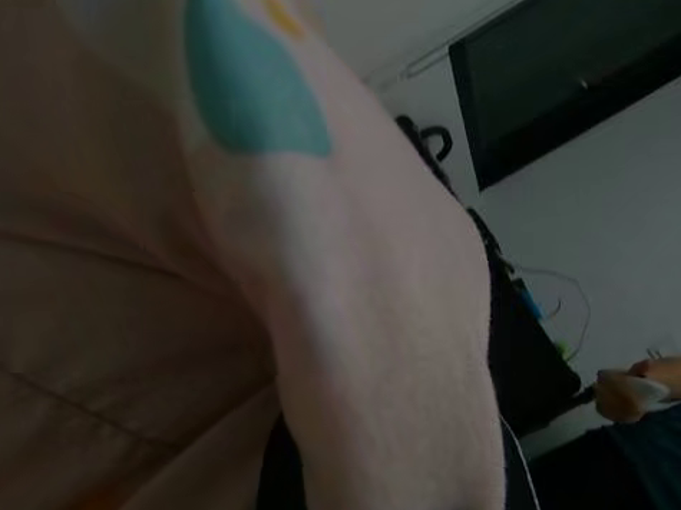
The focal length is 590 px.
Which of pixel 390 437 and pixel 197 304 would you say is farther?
pixel 197 304

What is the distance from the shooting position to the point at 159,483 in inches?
3.64

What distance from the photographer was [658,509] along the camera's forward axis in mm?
943

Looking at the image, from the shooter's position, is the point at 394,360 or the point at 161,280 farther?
the point at 161,280

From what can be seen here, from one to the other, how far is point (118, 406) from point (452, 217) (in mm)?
66

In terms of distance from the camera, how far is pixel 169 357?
99mm

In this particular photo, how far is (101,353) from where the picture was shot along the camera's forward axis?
10.1 cm

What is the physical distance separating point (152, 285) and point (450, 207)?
0.164 feet

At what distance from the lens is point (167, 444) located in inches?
3.93

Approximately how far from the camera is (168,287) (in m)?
0.096

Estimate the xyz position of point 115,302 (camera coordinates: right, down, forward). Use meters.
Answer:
(-0.038, 0.008, 0.099)

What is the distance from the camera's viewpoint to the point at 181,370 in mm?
99

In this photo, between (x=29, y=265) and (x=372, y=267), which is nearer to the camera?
(x=372, y=267)

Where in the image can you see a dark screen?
(585,46)

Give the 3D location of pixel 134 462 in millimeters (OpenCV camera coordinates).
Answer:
(-36, 36, 101)

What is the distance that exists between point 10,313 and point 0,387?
14mm

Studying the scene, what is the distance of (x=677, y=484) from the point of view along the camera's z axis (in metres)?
0.959
